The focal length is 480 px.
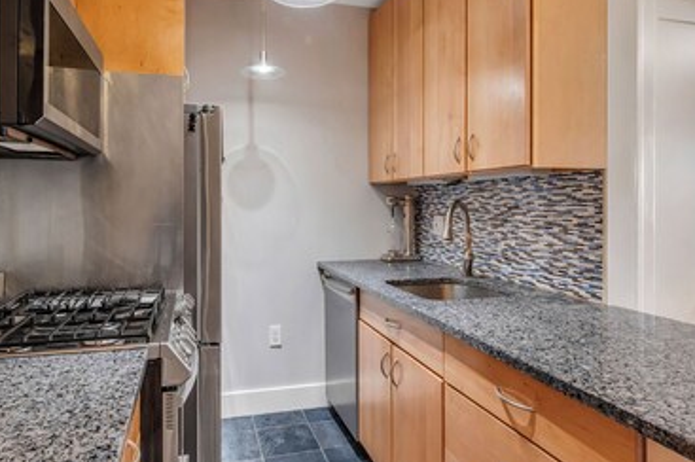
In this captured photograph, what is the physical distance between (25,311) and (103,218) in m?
0.48

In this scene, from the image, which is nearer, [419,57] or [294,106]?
[419,57]

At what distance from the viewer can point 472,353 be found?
1.45 m

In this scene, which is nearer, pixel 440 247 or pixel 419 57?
pixel 419 57

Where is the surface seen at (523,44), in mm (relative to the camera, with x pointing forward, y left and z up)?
(1612, -581, 628)

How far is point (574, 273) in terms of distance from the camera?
1.85 meters

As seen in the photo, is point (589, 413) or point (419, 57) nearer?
point (589, 413)

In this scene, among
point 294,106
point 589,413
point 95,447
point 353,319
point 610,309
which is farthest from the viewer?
point 294,106

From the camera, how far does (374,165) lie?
9.81 feet

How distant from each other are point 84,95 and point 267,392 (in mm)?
2037

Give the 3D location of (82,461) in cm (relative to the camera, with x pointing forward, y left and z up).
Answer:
(70, 39, -33)

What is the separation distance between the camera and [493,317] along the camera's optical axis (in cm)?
155

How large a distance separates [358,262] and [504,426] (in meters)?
1.75

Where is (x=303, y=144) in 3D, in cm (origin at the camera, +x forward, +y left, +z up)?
(293, 28, 54)

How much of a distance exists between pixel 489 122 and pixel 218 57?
1663mm

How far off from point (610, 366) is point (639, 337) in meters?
0.29

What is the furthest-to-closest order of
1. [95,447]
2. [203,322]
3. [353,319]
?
[353,319]
[203,322]
[95,447]

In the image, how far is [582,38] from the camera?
1.65 m

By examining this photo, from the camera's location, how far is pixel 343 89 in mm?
2992

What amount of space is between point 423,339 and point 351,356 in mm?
832

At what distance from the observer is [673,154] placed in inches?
76.5

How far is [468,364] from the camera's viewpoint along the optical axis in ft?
4.81

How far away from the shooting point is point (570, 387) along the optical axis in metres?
1.03
